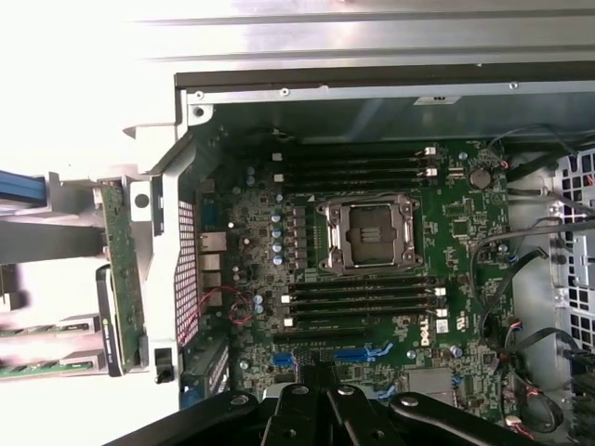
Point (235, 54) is 0.0 cm above the table.
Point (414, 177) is 1.9 cm above the table.
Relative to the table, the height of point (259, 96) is 16.5 cm.
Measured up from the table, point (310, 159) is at 1.9 cm.
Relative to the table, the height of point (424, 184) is 1.8 cm.
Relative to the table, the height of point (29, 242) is 10.7 cm.
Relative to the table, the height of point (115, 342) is 7.6 cm.
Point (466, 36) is 0.0 cm above the table.
